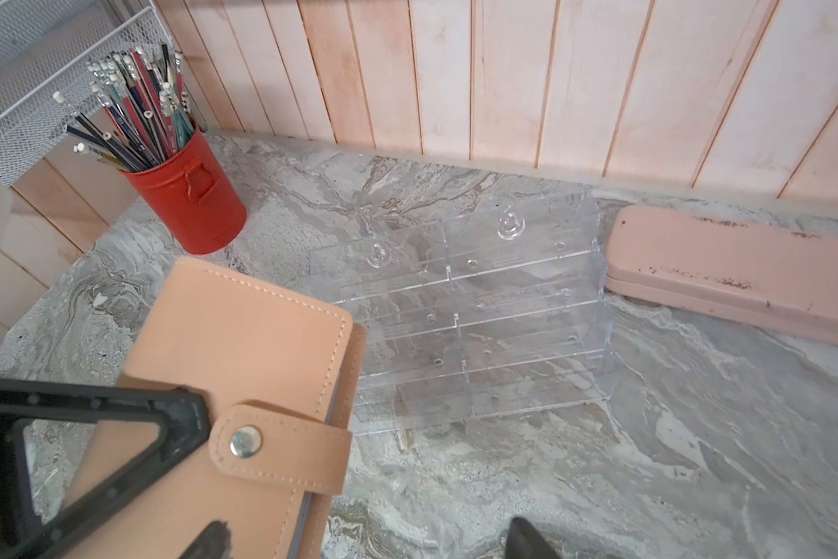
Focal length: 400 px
Q1. Would a small pan to the right move the pale pink case @ (787, 281) closer to the edge of the picture?
A1. No.

Q2. If the camera swivels sideways, in which direction, right or left, is the card holder @ (235, 338) lost before it is ever centred?
A2. Right.

